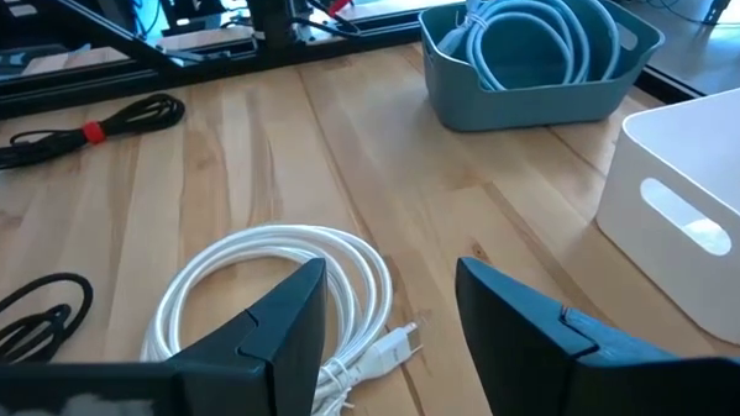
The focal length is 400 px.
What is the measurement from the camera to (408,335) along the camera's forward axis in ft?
0.788

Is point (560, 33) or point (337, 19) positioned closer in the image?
point (560, 33)

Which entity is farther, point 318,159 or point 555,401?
point 318,159

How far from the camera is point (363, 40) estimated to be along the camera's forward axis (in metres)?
0.544

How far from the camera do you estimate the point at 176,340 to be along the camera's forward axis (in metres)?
0.239

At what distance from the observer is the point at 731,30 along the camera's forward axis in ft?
8.082

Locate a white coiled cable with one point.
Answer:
(367, 285)

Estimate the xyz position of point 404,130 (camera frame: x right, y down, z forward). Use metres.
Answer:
(0.035, -0.079, 0.412)

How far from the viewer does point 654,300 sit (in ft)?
0.855

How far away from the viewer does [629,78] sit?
0.375 metres

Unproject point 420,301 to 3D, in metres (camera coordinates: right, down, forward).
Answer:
(0.033, 0.062, 0.267)

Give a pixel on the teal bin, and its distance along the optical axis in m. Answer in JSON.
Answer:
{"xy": [531, 53], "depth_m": 0.468}

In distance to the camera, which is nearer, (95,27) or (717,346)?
(717,346)

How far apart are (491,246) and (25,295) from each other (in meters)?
0.339

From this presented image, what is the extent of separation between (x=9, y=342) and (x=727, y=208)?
422 mm

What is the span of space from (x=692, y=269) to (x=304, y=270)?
0.248 metres

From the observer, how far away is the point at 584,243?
296 mm

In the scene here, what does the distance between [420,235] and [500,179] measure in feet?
0.319

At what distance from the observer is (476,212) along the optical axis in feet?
1.062
